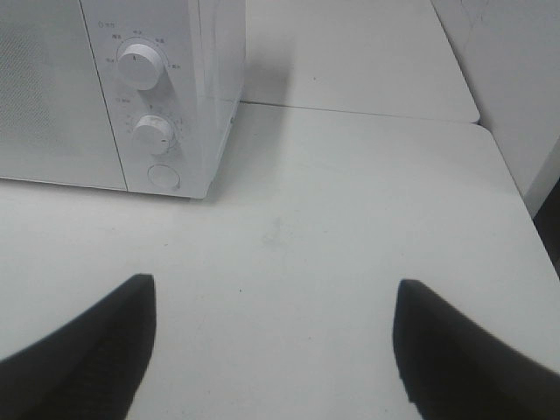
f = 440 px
(1) Suppose a half-photo thumbnail must exclude the part of the microwave seen at 121,91. Which half, left or right, should it show?
Solution: right
(2) Would pulling the round button seen at 141,67 to the right bring it closer to the centre of the photo?
Solution: yes
